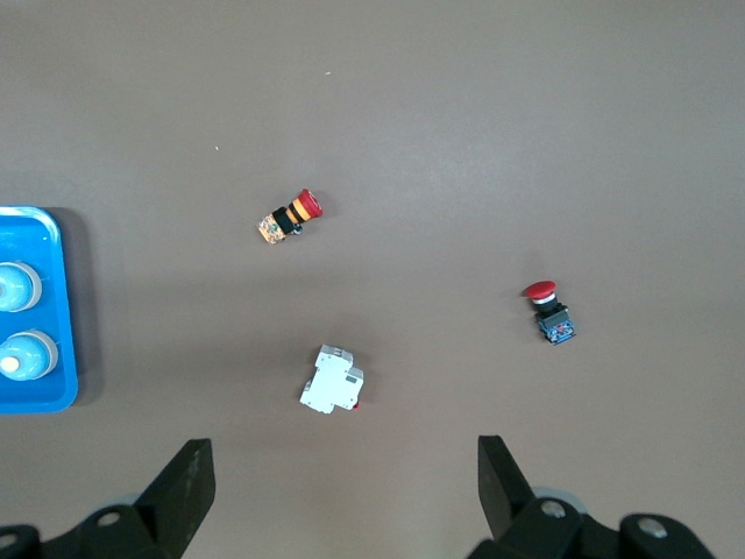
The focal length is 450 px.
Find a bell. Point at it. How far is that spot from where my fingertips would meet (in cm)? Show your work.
Where the fingertips would meet: at (345, 445), depth: about 16.4 cm
Bell: at (25, 356), depth: about 55.5 cm
Forward = object depth - fingertip depth = 55.5 - 16.4 = 39.1 cm
Right of the fingertips: about -42.5 cm
Down from the fingertips: about 3.4 cm
Total distance = sqrt(forward^2 + right^2 + down^2) = sqrt(39.1^2 + (-42.5)^2 + 3.4^2) = 57.8 cm
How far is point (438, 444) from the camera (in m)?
0.629
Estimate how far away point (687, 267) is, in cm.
59.8
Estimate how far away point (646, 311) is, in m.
0.606
